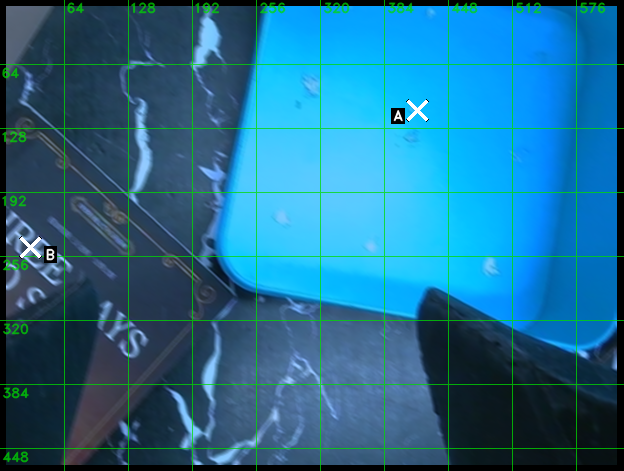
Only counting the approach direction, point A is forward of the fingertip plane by 0.153 meters.
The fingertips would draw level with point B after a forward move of 0.078 meters.
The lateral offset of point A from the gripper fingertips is 0.086 meters right.
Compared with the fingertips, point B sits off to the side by 0.111 meters left.
